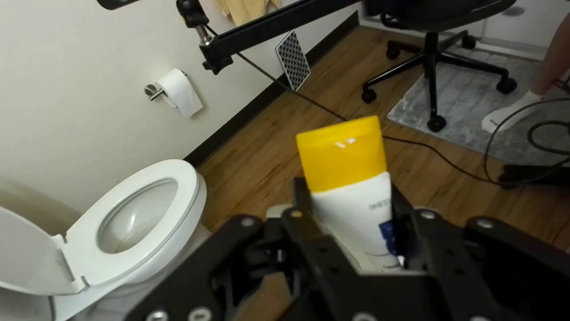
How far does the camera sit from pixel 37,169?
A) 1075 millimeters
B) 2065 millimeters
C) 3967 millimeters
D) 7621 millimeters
A

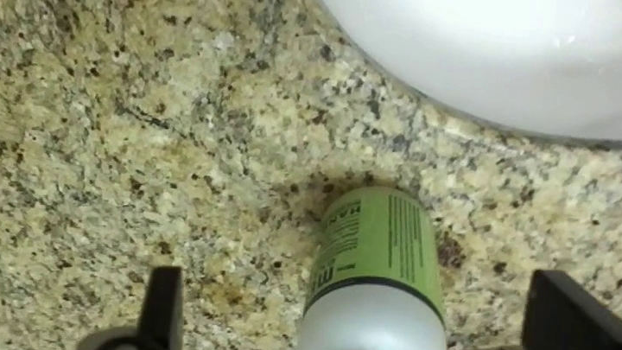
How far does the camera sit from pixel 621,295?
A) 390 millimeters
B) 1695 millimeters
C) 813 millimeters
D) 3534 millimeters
A

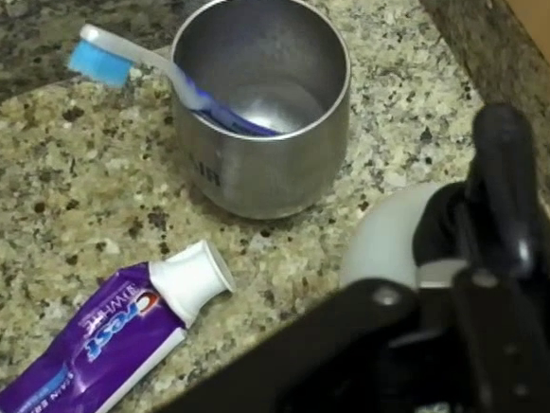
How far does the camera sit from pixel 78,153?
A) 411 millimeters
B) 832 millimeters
A

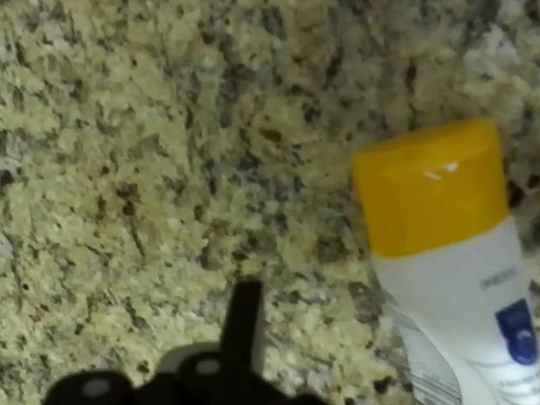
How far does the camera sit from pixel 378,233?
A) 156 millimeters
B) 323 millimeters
A

